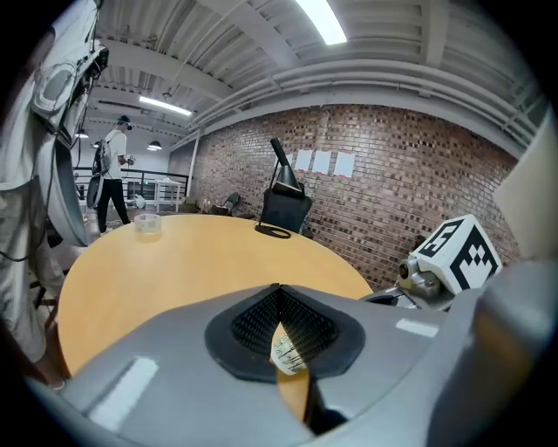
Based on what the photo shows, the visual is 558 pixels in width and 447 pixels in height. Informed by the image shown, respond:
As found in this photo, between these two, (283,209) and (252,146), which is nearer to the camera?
(283,209)

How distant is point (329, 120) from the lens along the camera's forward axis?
1.458 meters

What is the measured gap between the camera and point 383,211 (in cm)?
120.9

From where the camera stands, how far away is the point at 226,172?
2776 millimetres

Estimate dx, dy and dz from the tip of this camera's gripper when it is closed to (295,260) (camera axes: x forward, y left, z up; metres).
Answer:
(0.381, -0.056, -0.097)

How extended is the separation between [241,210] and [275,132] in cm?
155.7

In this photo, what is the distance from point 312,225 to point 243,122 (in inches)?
103.05

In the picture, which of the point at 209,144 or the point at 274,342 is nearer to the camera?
the point at 274,342

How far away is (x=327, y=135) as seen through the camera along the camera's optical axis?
1499 mm

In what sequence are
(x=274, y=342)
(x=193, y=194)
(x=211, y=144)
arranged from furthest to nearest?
(x=193, y=194) > (x=211, y=144) > (x=274, y=342)

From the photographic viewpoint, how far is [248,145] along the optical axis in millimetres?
2355

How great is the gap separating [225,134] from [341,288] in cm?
374.5

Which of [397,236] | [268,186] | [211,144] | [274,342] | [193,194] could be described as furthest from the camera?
[193,194]

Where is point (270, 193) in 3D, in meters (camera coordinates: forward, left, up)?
(1.413, 0.085, 0.307)

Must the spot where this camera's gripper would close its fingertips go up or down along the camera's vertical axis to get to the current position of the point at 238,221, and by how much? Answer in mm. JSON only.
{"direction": "up", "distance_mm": 55}

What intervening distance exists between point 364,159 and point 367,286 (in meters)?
1.469

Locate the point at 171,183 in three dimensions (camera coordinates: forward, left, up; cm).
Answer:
(253.1, 251.8, 88.8)

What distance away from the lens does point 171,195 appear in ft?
10.691

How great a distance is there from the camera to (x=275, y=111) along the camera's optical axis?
1.938 m

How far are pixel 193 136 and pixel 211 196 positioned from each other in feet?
9.023

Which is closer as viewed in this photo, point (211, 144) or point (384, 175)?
point (384, 175)

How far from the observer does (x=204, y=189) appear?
133.82 inches

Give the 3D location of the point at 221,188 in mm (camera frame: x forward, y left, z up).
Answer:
(2910, 1355, 788)

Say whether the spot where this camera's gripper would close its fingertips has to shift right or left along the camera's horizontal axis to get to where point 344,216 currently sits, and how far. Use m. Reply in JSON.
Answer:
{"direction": "right", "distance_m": 0.771}

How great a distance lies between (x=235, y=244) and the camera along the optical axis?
1.662ft

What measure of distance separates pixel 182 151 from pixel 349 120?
5789 mm

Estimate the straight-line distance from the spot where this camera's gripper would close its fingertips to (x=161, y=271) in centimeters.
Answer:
33.5
